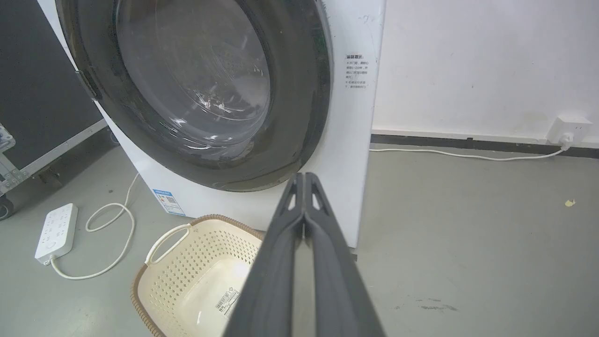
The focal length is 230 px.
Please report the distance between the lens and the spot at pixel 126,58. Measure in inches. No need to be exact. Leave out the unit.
17
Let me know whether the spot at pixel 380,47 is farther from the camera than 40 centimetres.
no
